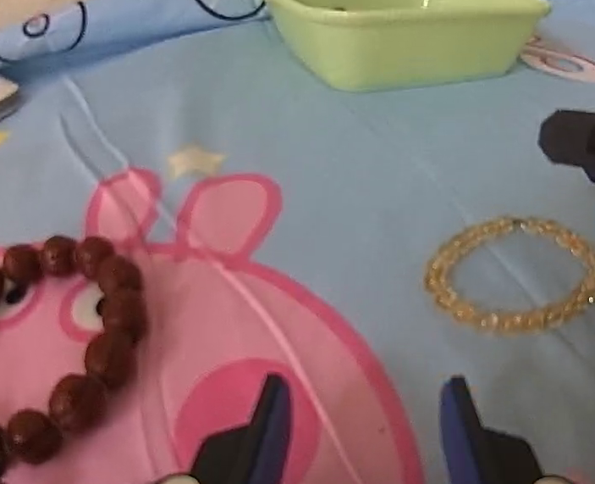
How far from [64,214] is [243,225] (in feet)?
0.281

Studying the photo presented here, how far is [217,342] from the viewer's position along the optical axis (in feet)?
0.543

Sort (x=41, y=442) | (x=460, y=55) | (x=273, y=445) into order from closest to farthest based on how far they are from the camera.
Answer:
(x=273, y=445) < (x=41, y=442) < (x=460, y=55)

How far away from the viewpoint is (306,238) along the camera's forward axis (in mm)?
201

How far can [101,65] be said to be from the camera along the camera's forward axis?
0.355 meters

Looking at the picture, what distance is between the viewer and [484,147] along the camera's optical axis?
0.825ft

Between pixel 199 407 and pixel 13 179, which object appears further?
pixel 13 179

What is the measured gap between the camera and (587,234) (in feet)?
0.647

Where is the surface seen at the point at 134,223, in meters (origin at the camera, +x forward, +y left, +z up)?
(0.213, 0.069, 0.008)

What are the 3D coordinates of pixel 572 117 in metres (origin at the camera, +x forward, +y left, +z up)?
(0.150, -0.088, 0.042)

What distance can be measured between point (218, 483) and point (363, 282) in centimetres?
11.3

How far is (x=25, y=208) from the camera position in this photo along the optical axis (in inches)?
8.94

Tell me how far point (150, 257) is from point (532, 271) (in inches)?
5.74

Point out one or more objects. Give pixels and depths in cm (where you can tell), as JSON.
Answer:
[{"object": "blue cartoon blanket", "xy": [356, 176], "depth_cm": 23.3}, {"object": "brown bead bracelet", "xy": [35, 342]}, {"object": "yellow bead bracelet", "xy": [514, 273]}, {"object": "light green basin", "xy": [406, 27], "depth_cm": 26.9}]

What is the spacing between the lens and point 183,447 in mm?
137

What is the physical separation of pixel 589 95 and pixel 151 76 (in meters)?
0.295

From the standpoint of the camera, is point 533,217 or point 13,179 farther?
point 13,179

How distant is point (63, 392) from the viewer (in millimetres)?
136
